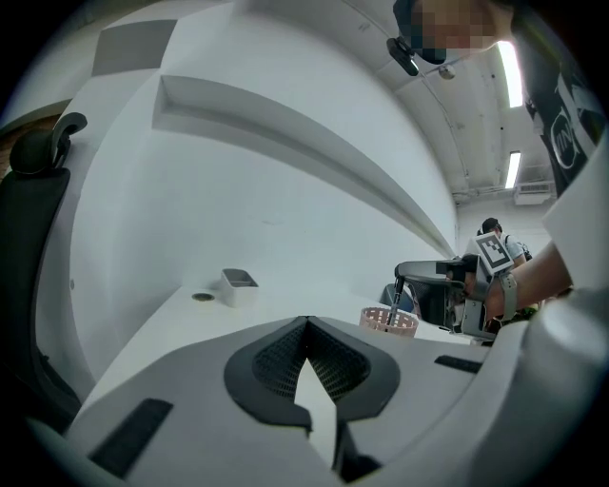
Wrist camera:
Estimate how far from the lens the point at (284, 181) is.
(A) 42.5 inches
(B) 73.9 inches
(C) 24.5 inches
(C)
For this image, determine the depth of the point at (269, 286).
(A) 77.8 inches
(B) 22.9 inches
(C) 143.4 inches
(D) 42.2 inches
(B)
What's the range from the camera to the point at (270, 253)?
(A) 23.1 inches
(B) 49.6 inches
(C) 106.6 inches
(A)
